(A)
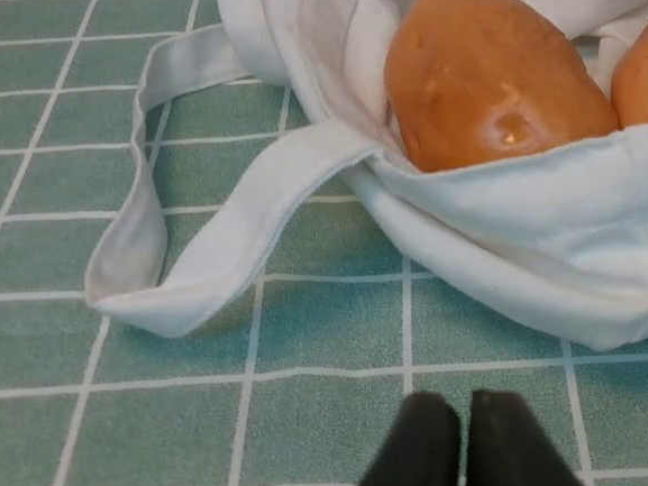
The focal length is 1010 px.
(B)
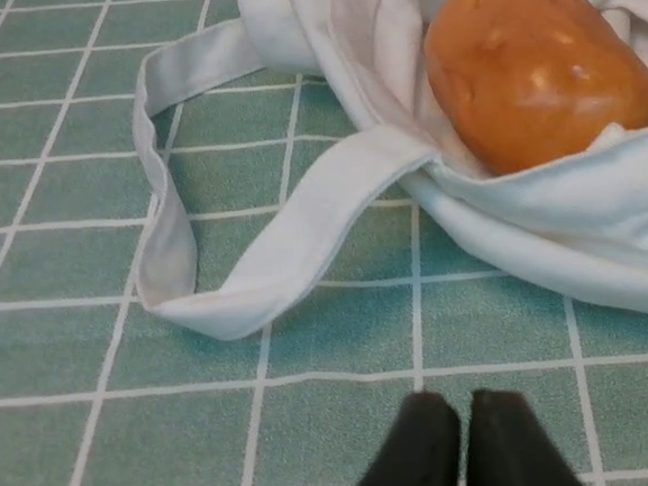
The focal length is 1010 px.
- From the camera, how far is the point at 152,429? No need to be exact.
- It's roughly 29cm from the lens.
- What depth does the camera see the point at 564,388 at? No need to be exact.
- It's about 28cm away.
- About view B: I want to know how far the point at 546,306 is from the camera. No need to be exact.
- The camera is 31cm from the point at 546,306.
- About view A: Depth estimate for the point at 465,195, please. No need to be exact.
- I'd say 27cm.
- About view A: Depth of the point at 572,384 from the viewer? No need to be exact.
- The point at 572,384 sits about 28cm away.
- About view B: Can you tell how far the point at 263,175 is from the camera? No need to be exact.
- It's 37cm away.
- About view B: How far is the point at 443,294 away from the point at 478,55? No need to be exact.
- Approximately 8cm.
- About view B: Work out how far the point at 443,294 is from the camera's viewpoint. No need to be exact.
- That's 32cm.
